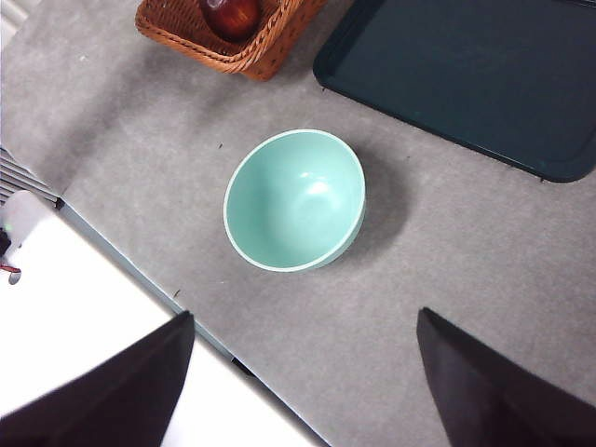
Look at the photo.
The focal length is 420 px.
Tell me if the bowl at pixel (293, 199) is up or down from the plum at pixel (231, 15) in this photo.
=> down
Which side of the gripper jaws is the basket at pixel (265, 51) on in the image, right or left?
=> left
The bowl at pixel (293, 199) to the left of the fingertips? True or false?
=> true
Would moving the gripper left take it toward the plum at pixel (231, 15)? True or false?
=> true
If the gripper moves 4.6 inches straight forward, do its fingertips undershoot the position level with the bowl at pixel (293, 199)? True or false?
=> true
